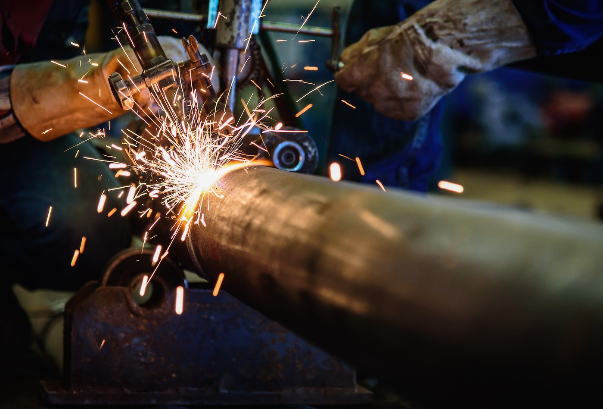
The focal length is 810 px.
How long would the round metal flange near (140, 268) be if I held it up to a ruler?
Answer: It's 9 centimeters long.
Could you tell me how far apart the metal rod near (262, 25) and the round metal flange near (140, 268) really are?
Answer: Estimated: 39 centimeters.
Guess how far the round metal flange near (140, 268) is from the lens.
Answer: Maybe 98 centimeters.
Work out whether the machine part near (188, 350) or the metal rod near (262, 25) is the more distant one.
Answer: The metal rod is the farther one.
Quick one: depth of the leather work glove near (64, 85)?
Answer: It's roughly 104 centimeters from the lens.
